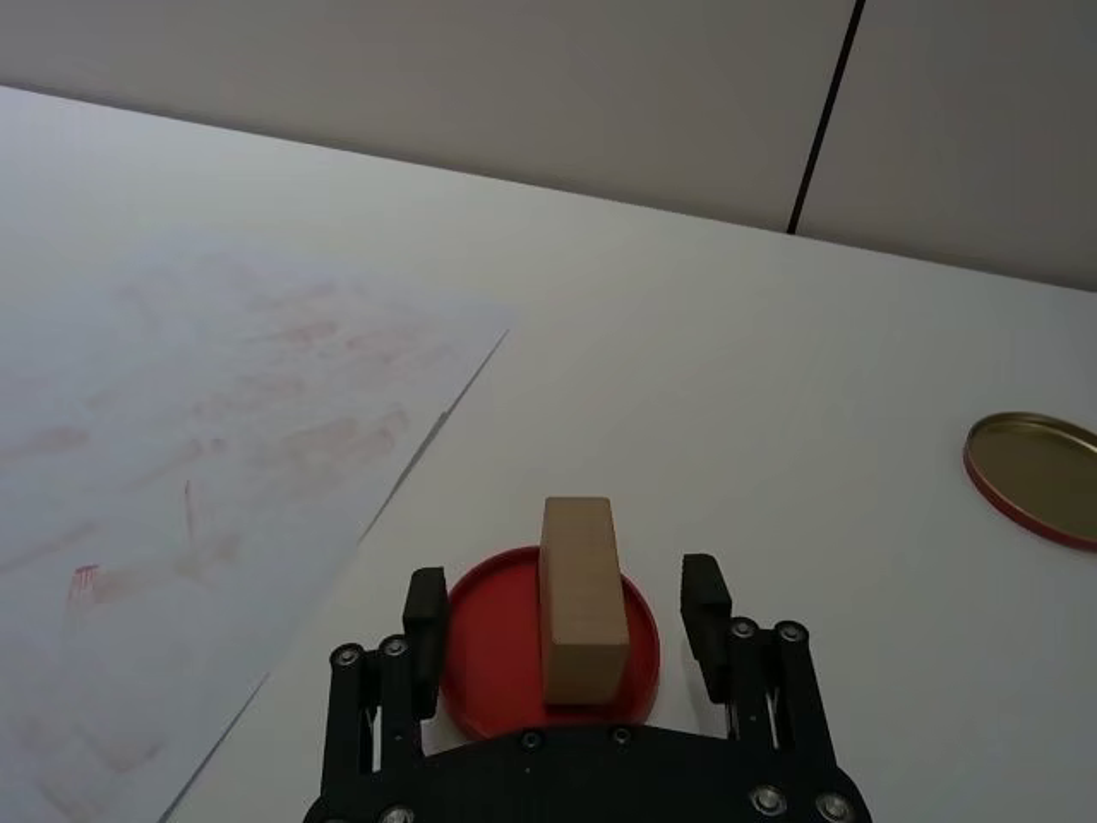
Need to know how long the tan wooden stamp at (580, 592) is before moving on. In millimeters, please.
55 mm.
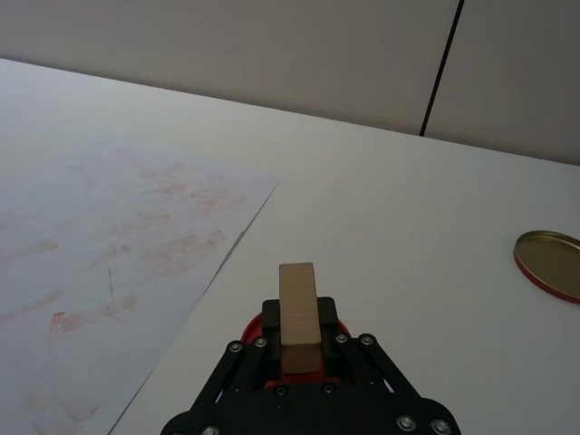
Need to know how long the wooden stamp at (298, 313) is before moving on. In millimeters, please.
53 mm.
